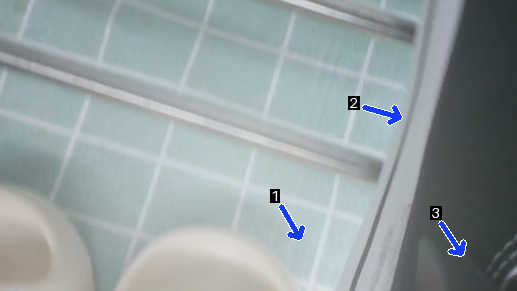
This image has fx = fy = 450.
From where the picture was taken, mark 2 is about 25.2 cm away.
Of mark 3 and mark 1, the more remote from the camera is mark 1.
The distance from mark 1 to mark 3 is 14.8 cm.
